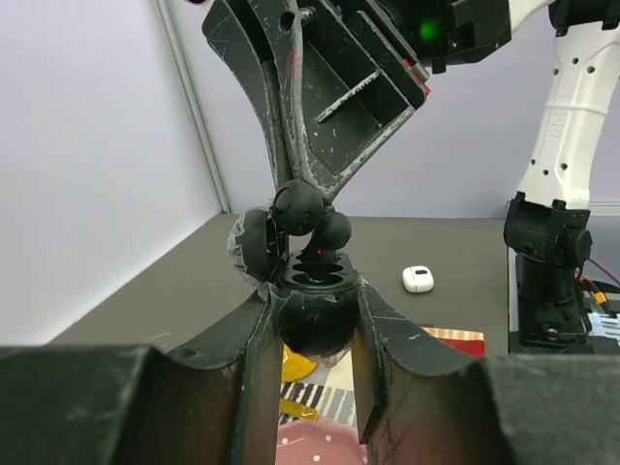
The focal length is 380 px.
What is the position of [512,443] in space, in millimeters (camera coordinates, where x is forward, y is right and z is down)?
(29, 15, 16)

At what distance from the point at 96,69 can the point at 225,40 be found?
71.0 centimetres

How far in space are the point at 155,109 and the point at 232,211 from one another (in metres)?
0.347

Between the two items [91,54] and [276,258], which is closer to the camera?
[276,258]

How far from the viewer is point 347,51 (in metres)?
0.168

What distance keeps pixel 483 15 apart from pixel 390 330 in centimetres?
24.7

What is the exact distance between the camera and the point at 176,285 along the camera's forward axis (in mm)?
737

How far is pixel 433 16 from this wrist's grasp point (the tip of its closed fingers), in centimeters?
20.6

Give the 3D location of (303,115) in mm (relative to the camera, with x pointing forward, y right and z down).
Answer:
(140, -4, -43)

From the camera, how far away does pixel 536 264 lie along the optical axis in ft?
1.571

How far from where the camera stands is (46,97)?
65.3 cm

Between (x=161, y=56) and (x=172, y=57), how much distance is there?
0.034 m

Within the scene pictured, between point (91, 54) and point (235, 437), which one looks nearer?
point (235, 437)

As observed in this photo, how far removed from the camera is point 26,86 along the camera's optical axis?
625mm

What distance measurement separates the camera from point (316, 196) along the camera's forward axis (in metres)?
0.116

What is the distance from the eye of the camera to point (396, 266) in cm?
66.1

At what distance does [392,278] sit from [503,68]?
426 mm

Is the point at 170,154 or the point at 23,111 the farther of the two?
the point at 170,154

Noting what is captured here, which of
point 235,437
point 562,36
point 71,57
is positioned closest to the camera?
point 235,437

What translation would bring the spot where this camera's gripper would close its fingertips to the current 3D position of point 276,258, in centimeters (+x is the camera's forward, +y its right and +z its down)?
(-3.6, -1.2, -1.2)

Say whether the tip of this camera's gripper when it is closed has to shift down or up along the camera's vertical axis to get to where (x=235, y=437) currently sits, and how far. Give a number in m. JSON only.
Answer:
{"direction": "down", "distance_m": 0.017}

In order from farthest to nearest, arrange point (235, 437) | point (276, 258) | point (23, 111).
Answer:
point (23, 111), point (276, 258), point (235, 437)

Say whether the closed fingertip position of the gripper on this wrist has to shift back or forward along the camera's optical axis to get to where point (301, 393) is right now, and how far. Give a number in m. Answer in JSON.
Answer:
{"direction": "forward", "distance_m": 0.305}

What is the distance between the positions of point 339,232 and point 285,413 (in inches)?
14.84

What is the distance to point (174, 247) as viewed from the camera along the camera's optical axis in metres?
0.898

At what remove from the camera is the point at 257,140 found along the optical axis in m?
0.948

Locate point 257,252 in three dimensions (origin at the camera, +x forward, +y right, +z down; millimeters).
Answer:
(107, -16, 5)
